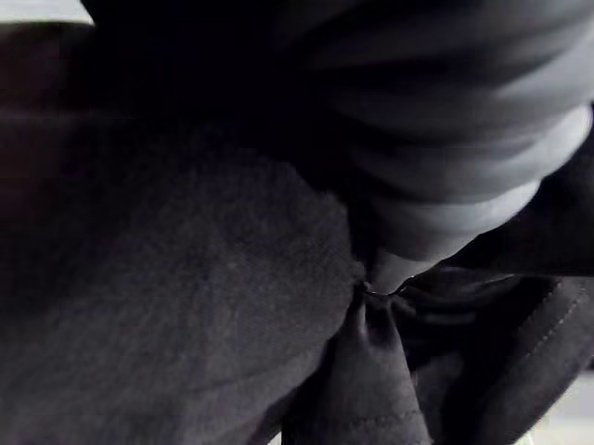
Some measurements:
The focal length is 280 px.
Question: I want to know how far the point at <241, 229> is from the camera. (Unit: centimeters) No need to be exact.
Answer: Roughly 7 cm.

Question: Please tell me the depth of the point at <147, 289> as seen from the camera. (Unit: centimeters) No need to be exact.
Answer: Approximately 6 cm.

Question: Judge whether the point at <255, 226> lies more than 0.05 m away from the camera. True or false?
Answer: True

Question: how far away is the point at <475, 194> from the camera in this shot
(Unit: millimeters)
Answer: Roughly 58 mm from the viewpoint.

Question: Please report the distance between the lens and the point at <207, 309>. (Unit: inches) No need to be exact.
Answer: I'd estimate 3 in.

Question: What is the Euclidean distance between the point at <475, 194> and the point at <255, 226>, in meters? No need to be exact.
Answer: roughly 0.05 m

